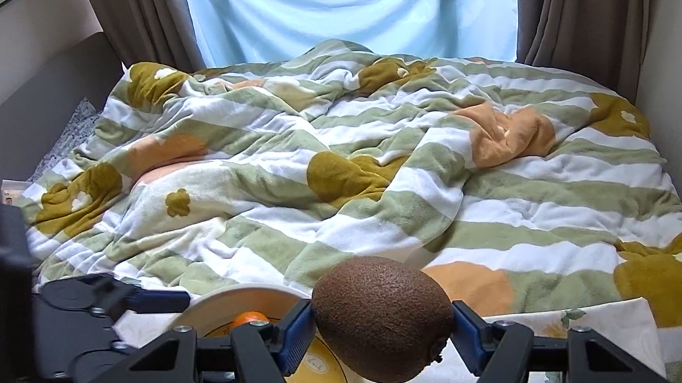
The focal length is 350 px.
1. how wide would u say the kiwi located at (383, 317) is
4.5 centimeters
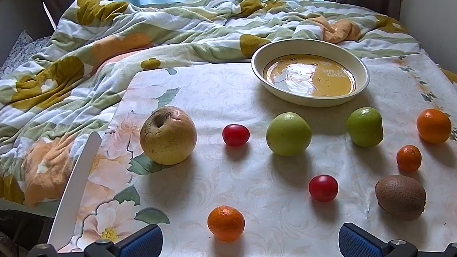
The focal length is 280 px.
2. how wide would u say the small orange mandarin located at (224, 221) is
3.7 centimeters
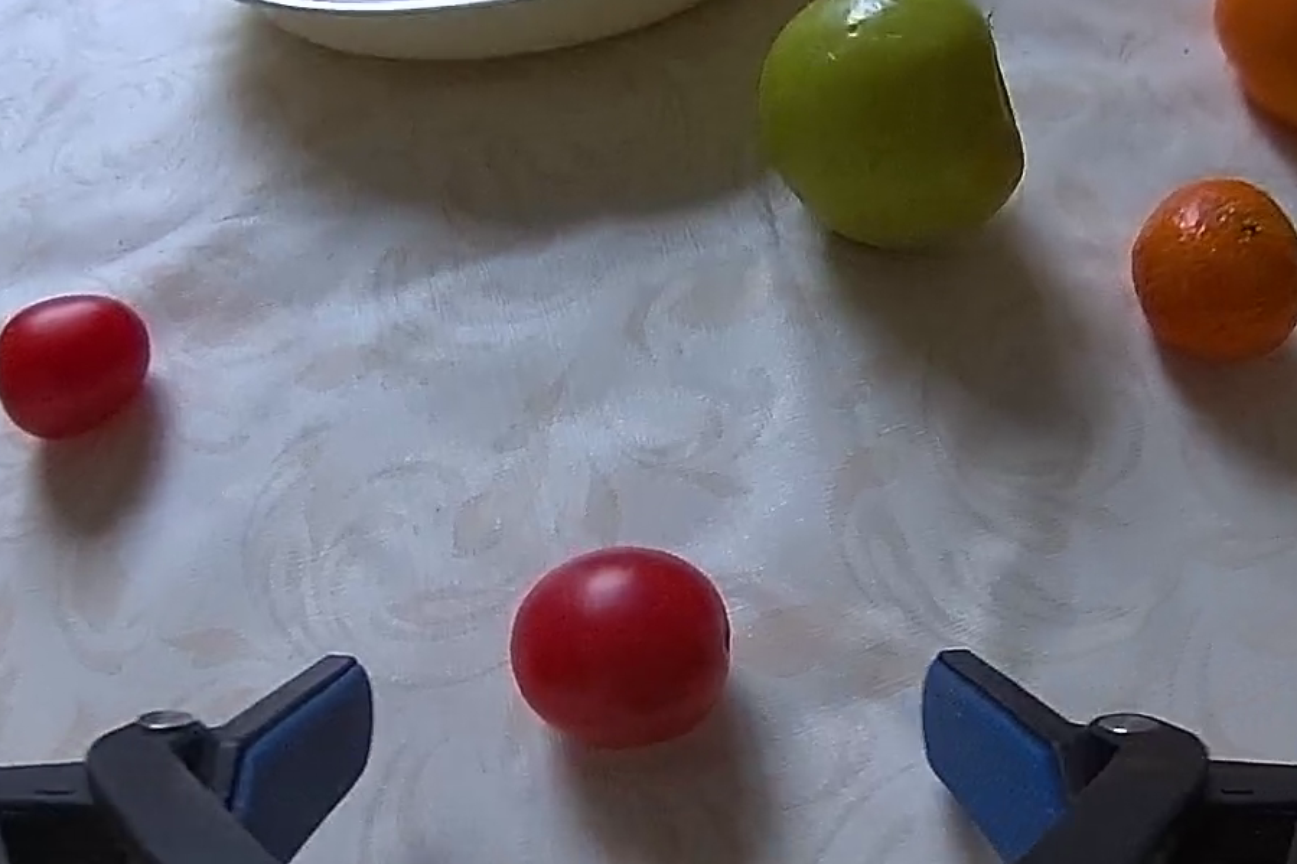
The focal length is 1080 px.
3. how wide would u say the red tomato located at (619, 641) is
3.2 centimeters
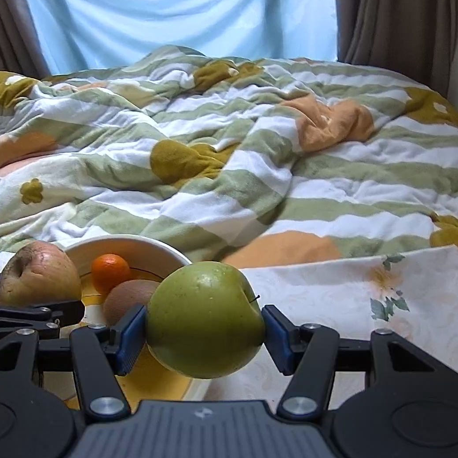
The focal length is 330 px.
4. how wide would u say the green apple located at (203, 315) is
4.5 centimeters
